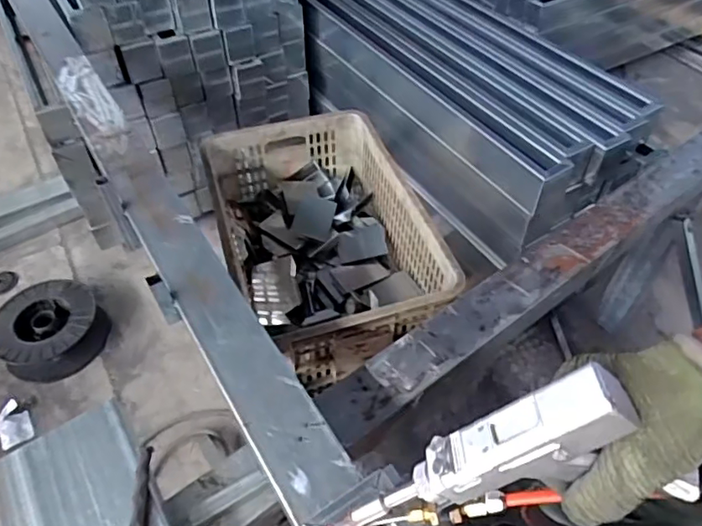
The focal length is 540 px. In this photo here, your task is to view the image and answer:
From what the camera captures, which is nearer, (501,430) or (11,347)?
(501,430)

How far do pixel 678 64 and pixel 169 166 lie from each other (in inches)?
89.33

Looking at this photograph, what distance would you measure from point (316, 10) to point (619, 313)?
3.853 feet

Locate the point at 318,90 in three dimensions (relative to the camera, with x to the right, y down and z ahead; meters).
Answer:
(-0.099, -0.525, 1.627)

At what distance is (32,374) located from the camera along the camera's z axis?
1395 millimetres

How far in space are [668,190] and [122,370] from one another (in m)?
1.348

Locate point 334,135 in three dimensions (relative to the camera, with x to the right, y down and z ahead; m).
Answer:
(-0.037, -0.281, 1.176)

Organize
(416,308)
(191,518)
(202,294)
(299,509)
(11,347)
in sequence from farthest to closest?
(11,347) → (416,308) → (202,294) → (191,518) → (299,509)

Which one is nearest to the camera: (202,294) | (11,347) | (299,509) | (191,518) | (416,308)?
(299,509)

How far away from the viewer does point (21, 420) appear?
1.358 meters

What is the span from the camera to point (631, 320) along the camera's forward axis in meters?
1.498

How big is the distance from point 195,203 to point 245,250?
652 mm

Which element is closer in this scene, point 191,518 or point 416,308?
point 191,518

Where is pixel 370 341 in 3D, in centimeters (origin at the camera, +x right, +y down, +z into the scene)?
(3.2, 12.6, 89.2)

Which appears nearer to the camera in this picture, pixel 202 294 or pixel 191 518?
pixel 191 518

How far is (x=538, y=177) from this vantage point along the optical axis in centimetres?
99.1

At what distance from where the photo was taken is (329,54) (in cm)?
151.0

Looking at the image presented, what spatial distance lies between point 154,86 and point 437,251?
2.946 feet

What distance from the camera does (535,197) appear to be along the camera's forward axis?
1026 mm

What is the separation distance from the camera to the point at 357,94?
1471mm

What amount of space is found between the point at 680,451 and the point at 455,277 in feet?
1.854

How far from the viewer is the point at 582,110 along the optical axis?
3.669ft

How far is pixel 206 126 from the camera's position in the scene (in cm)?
152.9
